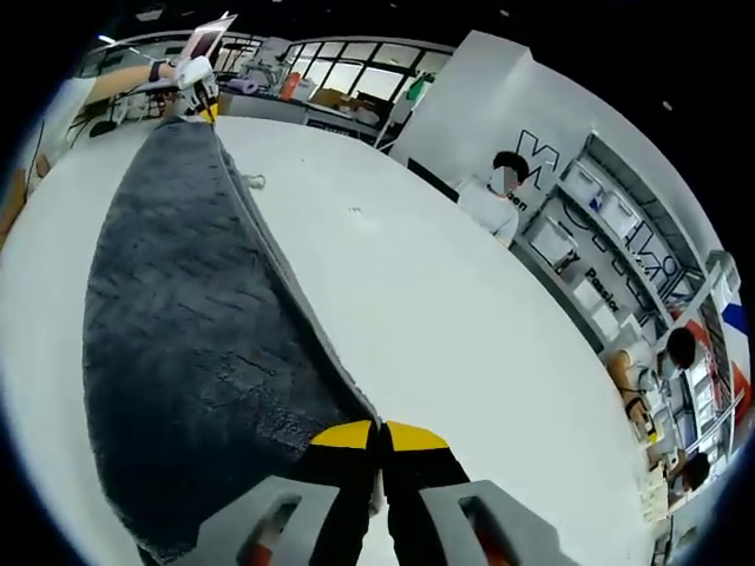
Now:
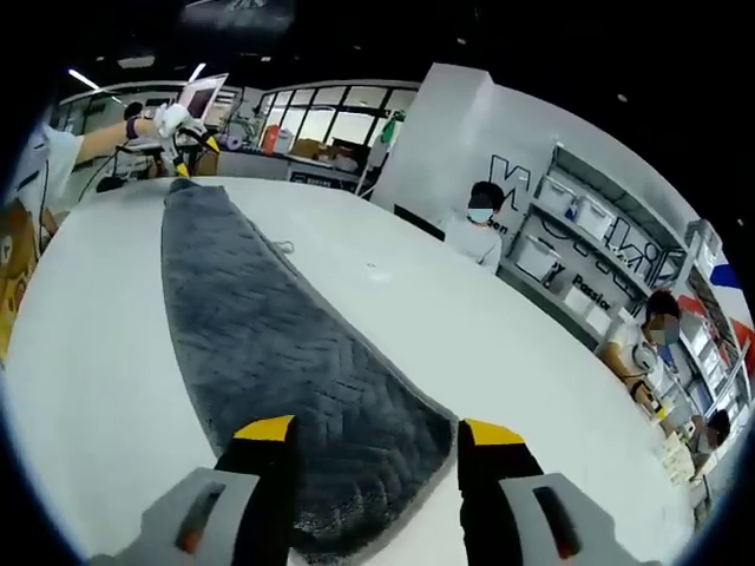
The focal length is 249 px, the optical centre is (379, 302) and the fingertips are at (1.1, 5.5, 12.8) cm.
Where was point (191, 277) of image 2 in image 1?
[129, 212]
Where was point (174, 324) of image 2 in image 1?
[93, 267]
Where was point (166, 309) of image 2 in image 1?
[96, 249]
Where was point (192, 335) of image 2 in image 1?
[101, 280]
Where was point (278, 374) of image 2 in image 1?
[169, 334]
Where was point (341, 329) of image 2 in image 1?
[276, 283]
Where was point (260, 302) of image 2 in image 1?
[188, 240]
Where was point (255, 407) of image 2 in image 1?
[124, 376]
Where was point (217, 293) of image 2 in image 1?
[147, 229]
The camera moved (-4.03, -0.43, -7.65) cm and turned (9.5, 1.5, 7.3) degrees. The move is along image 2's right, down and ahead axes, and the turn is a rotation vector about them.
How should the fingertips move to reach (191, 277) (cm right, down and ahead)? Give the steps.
In image 1: (129, 212)
Lens distortion: too large to triangulate
Estimated depth ~ 21.1 cm
Right of the camera ~ -20.3 cm
Down from the camera ~ -2.7 cm
From the fingertips = (right, down, depth) - fingertips = (-20.3, -2.7, 21.1) - (1.1, 5.5, 12.8) = (-21.4, -8.2, 8.3) cm
Would the fingertips close on that exact spot? no
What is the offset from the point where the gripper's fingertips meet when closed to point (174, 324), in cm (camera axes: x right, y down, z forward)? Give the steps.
In image 1: (93, 267)
Lens distortion: too large to triangulate
Estimated depth ~ 16.6 cm
Right of the camera ~ -18.5 cm
Down from the camera ~ 2.0 cm
From the fingertips = (right, down, depth) - fingertips = (-18.5, 2.0, 16.6) - (1.1, 5.5, 12.8) = (-19.6, -3.5, 3.8) cm
Would the fingertips close on that exact spot? no
